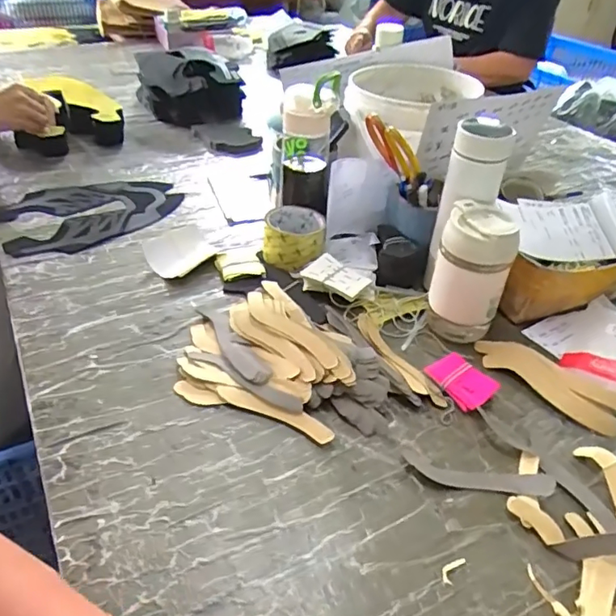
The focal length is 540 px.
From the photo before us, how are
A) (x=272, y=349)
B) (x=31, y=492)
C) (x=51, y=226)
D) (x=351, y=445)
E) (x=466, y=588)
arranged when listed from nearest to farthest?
(x=466, y=588), (x=351, y=445), (x=272, y=349), (x=31, y=492), (x=51, y=226)

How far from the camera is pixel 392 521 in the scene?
0.475 m

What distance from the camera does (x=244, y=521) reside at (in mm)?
469

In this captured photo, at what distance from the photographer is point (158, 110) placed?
52.70 inches

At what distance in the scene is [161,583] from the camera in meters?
0.421

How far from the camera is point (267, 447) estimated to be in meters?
0.527

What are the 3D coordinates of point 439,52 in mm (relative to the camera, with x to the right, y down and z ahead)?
(226, -439, 932)

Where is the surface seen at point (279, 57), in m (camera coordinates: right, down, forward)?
(-0.077, -0.674, 1.457)

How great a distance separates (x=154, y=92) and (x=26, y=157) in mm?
358

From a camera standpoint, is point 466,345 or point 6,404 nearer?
point 466,345

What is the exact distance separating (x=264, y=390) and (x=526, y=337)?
0.348 metres

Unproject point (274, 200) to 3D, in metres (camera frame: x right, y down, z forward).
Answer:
(-0.056, -0.179, 0.898)

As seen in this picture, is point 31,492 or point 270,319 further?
point 31,492

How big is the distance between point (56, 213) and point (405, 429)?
0.675 m

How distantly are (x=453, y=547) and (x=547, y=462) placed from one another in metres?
0.140

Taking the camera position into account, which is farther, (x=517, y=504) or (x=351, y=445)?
(x=351, y=445)

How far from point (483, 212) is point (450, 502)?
1.035ft

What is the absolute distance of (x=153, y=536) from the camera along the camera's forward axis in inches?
17.83

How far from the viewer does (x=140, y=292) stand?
0.715 m

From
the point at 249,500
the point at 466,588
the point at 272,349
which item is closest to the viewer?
the point at 466,588

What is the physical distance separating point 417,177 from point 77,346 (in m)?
0.461

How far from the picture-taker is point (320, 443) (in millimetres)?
532

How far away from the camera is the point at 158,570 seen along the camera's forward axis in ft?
1.408
